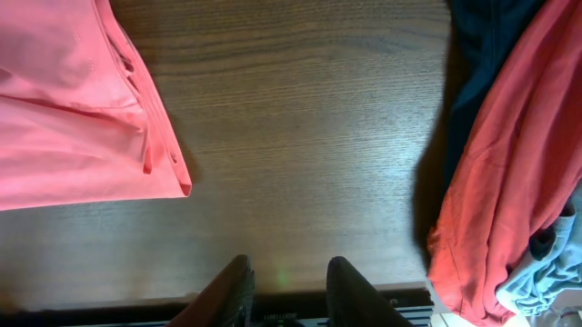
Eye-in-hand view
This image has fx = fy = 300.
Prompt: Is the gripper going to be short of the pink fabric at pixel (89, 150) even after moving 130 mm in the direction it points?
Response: yes

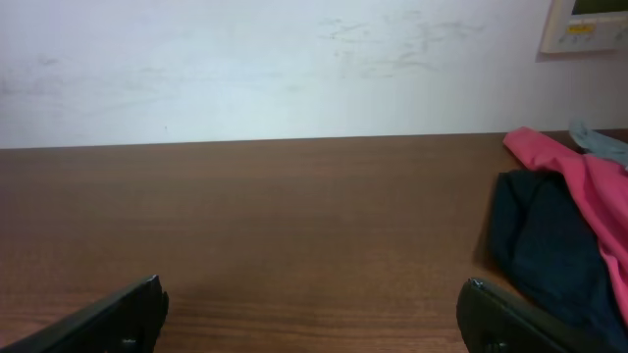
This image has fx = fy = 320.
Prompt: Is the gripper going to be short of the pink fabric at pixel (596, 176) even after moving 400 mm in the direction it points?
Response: no

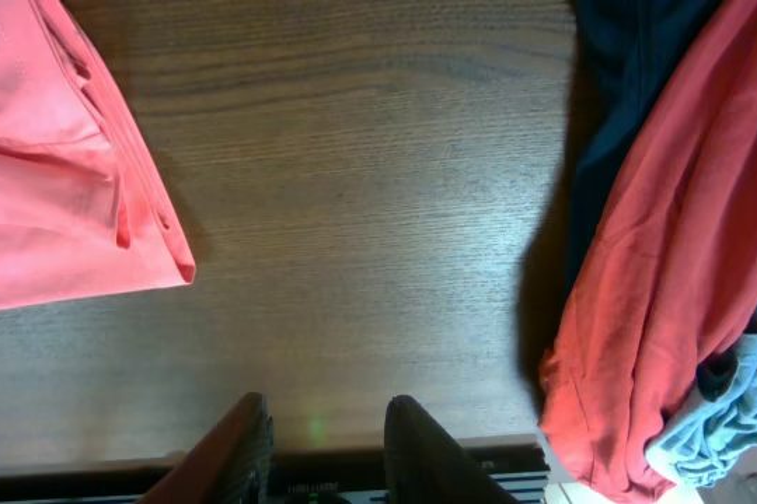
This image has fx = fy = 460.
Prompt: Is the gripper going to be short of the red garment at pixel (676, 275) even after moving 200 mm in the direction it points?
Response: no

